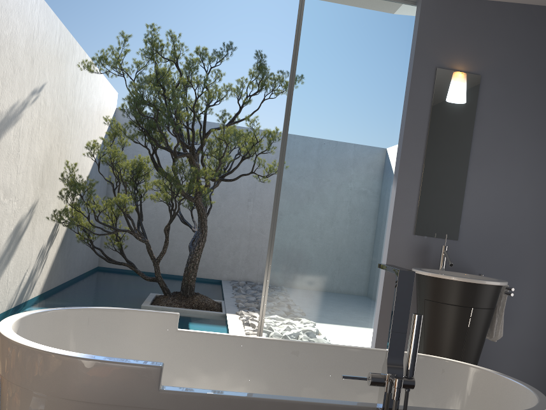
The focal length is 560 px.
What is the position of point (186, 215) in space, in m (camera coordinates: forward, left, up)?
(10.00, 1.51, -0.20)

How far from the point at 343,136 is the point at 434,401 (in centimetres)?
229

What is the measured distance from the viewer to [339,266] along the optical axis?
4.32m

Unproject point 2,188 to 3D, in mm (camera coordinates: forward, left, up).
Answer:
(5032, 2364, 141)

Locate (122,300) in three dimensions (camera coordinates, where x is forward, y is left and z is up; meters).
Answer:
(7.08, 1.89, -1.19)

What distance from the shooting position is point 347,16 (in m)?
4.35

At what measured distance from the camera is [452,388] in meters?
2.55

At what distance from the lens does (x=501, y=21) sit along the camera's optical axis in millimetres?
4362

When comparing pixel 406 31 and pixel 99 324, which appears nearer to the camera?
pixel 99 324

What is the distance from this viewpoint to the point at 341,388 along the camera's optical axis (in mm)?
2590

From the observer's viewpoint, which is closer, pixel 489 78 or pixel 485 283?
pixel 485 283

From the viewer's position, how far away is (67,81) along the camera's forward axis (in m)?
6.73

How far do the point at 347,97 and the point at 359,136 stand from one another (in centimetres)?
30

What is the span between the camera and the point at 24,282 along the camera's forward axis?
589 cm

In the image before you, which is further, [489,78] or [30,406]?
[489,78]

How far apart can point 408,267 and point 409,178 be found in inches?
26.6

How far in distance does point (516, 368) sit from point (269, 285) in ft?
6.83

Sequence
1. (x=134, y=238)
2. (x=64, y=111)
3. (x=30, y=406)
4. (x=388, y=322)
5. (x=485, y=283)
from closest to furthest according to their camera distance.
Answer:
(x=30, y=406) → (x=485, y=283) → (x=388, y=322) → (x=64, y=111) → (x=134, y=238)

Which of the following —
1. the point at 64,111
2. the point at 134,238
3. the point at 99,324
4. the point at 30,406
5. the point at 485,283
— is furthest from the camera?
the point at 134,238

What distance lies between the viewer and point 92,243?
7.00 m

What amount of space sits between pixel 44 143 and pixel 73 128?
115 centimetres

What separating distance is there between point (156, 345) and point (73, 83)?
529cm

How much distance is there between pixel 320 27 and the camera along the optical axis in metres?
4.33
